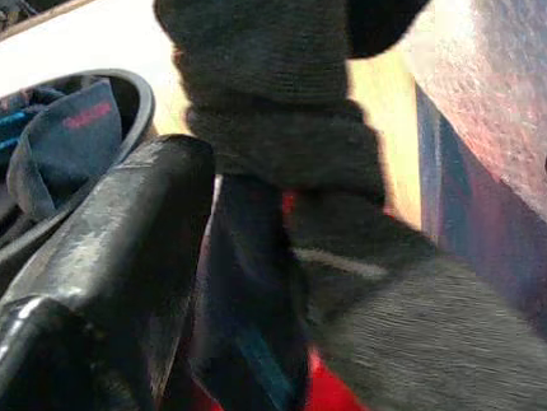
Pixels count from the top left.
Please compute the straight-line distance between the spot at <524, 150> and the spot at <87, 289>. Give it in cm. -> Roughly 18 cm.
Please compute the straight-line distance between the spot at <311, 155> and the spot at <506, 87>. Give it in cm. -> Roughly 11 cm.
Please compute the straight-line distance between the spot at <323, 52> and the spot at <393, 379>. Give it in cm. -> Roughly 6 cm.
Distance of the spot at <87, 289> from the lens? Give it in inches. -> I'd estimate 2 in.
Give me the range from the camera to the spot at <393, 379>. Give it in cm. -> It's roughly 9 cm from the lens.
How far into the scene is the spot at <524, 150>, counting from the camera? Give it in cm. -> Close to 19 cm.
